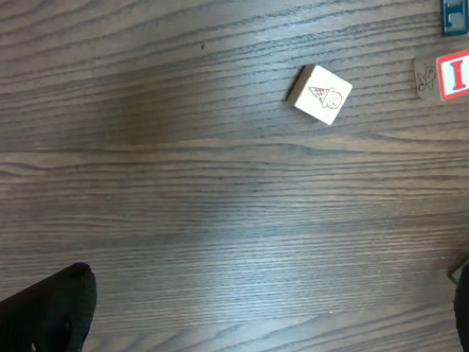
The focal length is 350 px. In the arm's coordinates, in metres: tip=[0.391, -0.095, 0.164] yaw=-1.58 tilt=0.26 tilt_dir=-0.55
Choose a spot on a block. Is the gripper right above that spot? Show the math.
Block: pixel (322, 90)
Spot straight below the gripper: (238, 153)
Offset right in the image ≈ 0.055 m
Offset up in the image ≈ 0.048 m
Image right, in the arm's axes = (cos(yaw), sin(yaw)) = (cos(-1.58), sin(-1.58)) = (-0.009, -1.000)
Image up, in the arm's axes = (-sin(yaw), cos(yaw)) = (1.000, -0.009)
Move = offset right * image right + offset up * image up = 0.055 * (-0.009, -1.000) + 0.048 * (1.000, -0.009) = (0.048, -0.055) m
Target = tip + move = (0.391, -0.095) + (0.048, -0.055) = (0.439, -0.150) m
Distance to move = sqrt(0.048^2 + (-0.055)^2) = 0.073 m
Lined up (within 0.02 m)? 0.073 >= 0.02, so no
